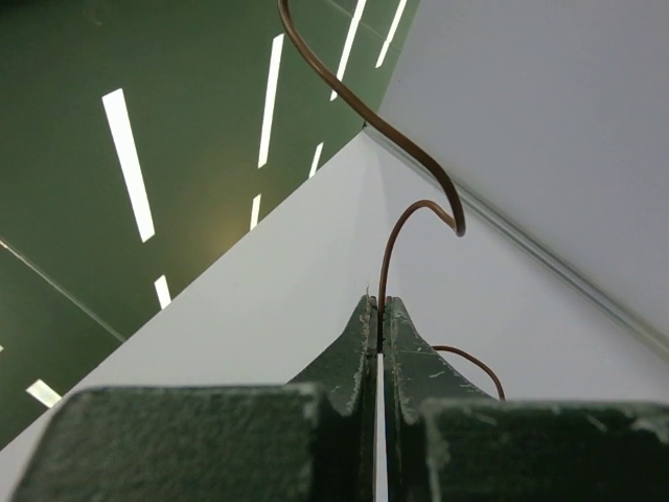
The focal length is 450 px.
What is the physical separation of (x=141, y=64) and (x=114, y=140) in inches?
11.98

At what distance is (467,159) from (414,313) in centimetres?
34.6

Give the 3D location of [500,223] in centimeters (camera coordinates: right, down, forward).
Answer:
(36.7, -6.1, 96.6)

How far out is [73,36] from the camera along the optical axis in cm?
138.3

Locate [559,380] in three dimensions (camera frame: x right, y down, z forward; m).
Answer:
(0.438, 0.251, 0.833)

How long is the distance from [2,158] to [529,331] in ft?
5.025

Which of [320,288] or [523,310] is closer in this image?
[320,288]

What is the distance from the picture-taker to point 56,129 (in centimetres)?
152.4

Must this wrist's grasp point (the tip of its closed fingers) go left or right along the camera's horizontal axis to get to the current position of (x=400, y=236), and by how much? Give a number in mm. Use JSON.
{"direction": "right", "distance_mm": 121}

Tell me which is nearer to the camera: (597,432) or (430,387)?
(597,432)

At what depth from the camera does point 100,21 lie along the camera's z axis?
4.708 feet

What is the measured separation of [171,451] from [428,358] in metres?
0.068

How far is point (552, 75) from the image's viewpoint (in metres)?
0.706

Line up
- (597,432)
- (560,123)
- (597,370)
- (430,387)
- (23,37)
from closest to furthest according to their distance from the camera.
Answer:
1. (597,432)
2. (430,387)
3. (560,123)
4. (597,370)
5. (23,37)

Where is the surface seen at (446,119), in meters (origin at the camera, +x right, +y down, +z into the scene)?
(0.229, -0.267, 0.897)

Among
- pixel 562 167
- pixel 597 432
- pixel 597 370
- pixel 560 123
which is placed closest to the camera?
pixel 597 432

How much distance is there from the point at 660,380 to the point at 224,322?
0.886 m

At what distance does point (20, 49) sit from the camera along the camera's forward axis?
1.276 m

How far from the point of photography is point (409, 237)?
0.919 meters

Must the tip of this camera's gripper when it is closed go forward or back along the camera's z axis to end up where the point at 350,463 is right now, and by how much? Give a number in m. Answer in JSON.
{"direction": "back", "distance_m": 0.095}

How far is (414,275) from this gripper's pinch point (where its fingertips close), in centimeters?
74.4

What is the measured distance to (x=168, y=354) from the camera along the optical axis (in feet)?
2.354

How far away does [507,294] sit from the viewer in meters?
0.901

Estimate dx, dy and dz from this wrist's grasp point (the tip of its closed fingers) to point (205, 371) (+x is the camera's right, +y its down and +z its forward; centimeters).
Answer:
(-21.2, 16.6, 56.8)

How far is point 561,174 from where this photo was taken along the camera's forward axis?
2.656 feet

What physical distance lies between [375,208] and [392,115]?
21.6 cm
